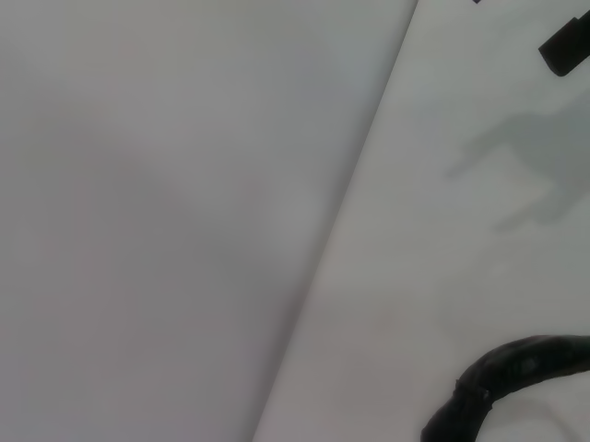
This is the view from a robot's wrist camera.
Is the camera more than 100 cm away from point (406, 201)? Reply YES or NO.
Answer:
NO
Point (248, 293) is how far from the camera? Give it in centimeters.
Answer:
43.6 cm
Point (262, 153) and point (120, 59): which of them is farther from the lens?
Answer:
point (262, 153)
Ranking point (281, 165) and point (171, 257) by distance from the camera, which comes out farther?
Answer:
point (281, 165)
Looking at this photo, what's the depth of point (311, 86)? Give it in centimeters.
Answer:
49.1 cm
